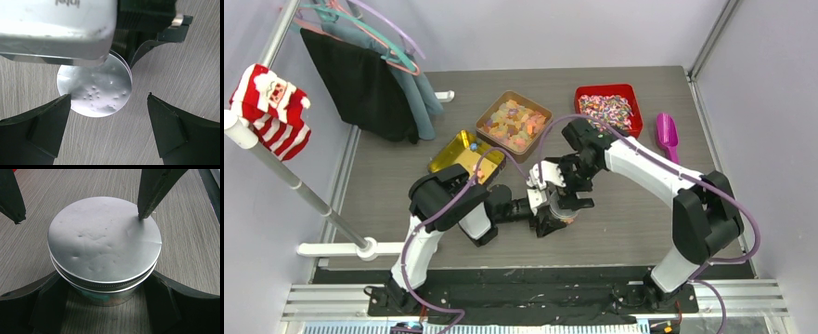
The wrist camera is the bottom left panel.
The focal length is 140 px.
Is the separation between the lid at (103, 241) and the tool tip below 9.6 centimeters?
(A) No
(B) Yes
(B) Yes
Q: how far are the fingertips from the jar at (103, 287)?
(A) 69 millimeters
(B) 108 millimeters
(A) 69 millimeters
